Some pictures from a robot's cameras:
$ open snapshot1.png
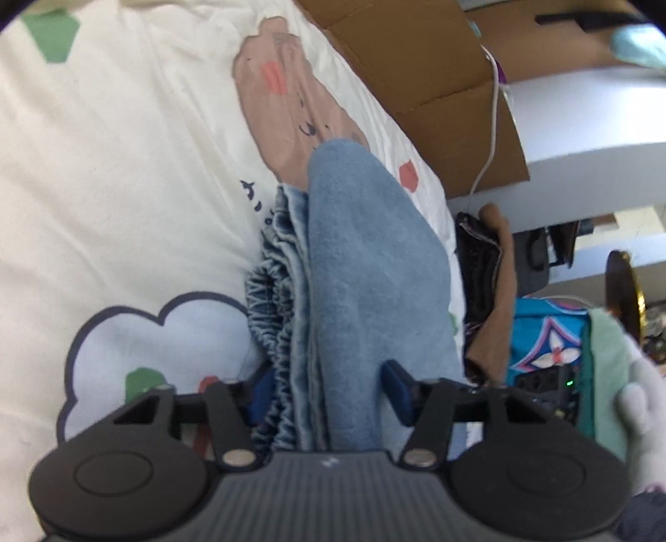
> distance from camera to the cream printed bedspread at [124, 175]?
10.0 centimeters
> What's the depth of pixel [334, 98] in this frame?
28.0 centimeters
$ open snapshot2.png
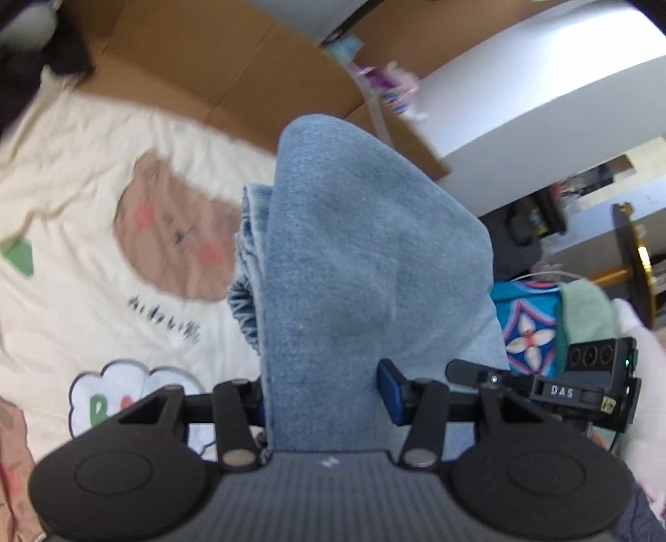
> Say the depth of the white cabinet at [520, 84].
43.6 centimeters
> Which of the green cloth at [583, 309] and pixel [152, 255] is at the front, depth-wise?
pixel [152, 255]
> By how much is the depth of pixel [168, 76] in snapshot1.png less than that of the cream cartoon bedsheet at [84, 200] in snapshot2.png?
15.7 centimeters
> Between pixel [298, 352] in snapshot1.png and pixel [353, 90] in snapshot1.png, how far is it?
35.1 centimeters
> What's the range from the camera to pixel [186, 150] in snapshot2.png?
39.7 centimeters
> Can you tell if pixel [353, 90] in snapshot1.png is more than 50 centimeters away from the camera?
no
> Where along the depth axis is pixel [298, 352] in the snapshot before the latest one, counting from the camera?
12.3 centimeters
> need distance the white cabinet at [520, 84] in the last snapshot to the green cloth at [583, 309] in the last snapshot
52.5 centimeters
